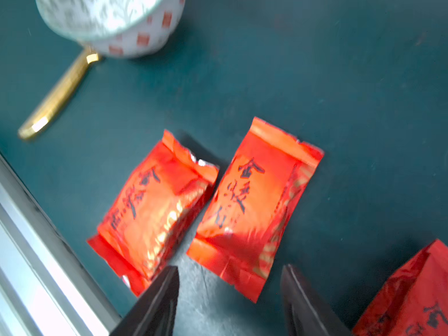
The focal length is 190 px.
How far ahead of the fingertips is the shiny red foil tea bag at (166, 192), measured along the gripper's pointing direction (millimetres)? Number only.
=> 50
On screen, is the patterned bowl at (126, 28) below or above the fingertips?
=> above
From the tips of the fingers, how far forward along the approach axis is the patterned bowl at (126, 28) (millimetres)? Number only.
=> 95
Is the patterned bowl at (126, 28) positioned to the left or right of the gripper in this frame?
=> left
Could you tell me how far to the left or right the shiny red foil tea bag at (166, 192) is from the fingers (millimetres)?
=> left: 40
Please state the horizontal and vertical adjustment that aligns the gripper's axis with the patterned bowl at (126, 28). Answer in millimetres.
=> left: 68, then up: 109
